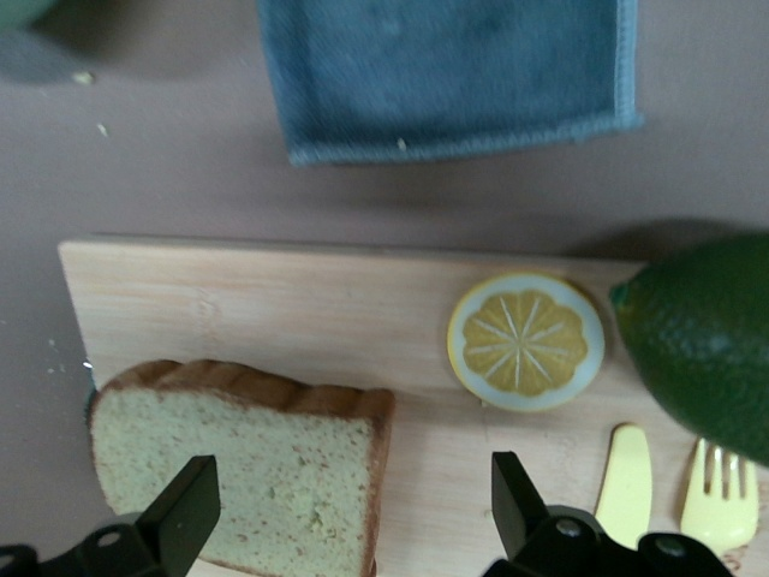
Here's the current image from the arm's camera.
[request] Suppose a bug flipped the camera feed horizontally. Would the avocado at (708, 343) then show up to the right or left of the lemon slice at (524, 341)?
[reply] left
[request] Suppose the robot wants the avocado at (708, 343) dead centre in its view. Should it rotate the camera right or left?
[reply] right
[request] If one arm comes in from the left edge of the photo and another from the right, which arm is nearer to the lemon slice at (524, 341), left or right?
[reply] right
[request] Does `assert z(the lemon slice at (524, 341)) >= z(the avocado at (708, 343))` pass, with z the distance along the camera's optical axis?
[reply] yes
